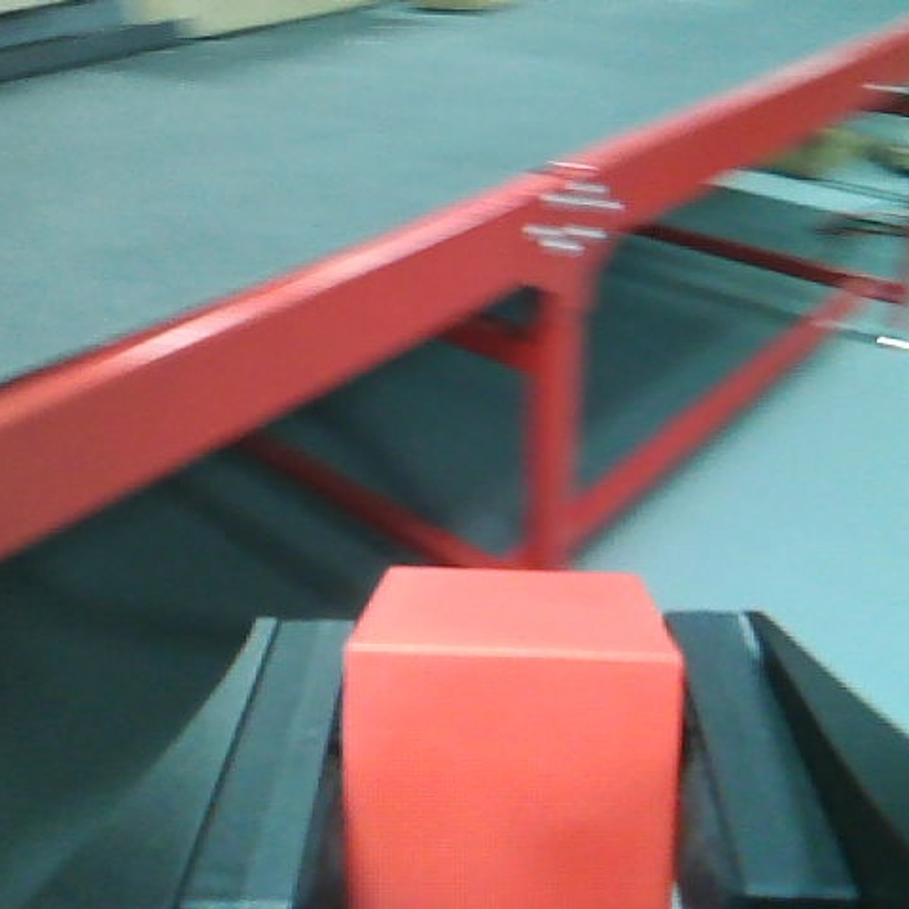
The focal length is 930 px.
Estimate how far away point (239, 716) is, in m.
0.10
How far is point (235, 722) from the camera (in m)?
0.10
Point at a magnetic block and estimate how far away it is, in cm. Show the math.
Location: (512, 699)
Edges: (343, 738), (680, 738)
Span in the image = 680 - 343 = 337 px
True span ≈ 3.6 cm
Depth = focal length × true span / span in the image = 930 × 3.6 / 337 = 9.9 cm
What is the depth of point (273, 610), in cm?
154.3
